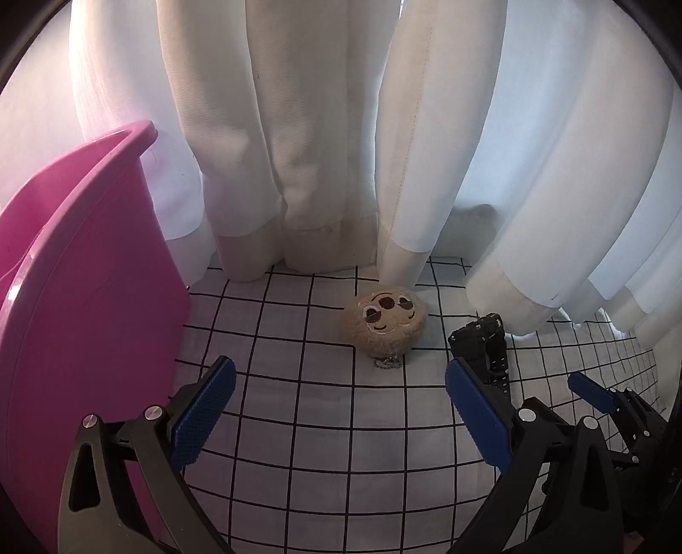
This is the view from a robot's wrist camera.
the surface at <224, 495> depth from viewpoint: 149 millimeters
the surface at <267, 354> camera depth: 231 millimeters
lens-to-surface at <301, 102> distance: 140 millimeters
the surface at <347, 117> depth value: 161 millimeters
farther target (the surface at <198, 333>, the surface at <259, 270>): The surface at <259, 270>
